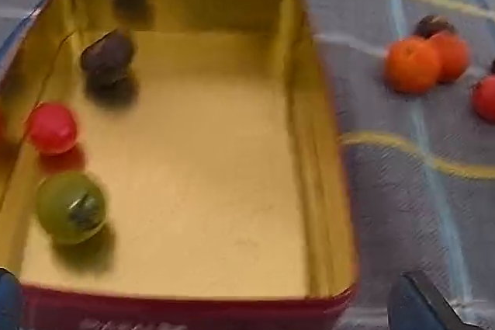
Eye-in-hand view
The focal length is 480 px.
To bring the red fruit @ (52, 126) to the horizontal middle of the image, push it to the right.
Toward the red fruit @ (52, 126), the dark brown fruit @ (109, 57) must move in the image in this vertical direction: down.
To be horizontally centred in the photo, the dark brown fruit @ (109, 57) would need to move right.
